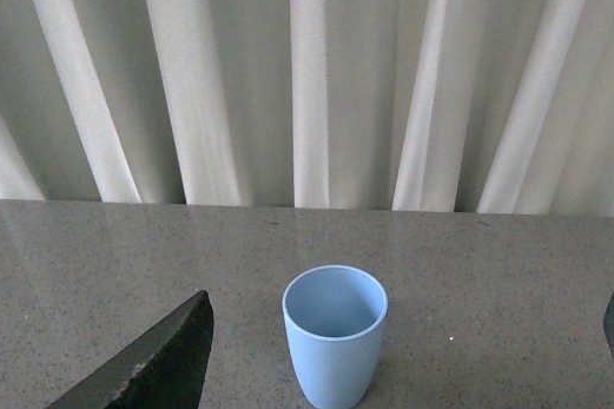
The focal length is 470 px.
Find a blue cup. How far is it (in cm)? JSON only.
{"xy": [332, 303], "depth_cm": 39.7}
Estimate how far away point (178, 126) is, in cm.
57.9
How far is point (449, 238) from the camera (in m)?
0.596
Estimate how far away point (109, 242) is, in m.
0.578
